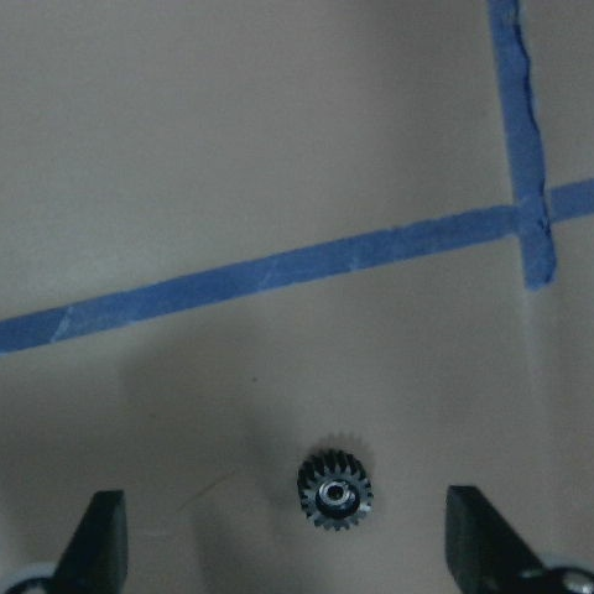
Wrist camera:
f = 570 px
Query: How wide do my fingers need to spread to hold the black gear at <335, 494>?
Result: 22 millimetres
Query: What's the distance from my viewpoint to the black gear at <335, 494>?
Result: 180 millimetres
